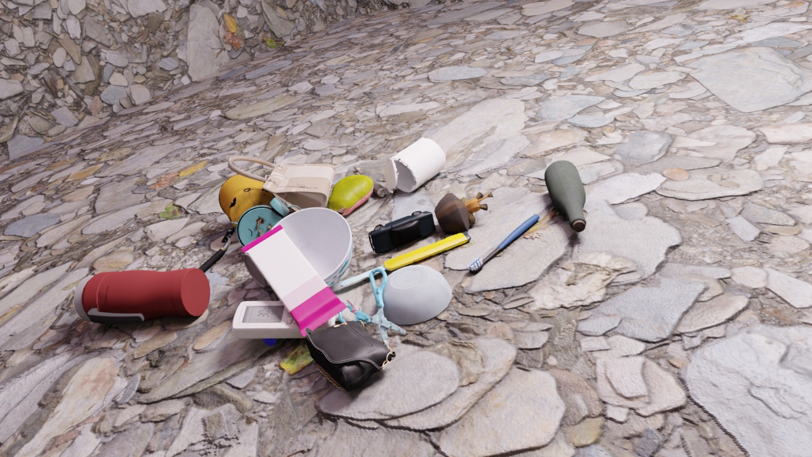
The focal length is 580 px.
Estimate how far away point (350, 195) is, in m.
1.095
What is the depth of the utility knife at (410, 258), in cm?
89.9
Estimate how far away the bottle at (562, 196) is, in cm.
90.2
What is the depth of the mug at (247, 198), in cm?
114.1
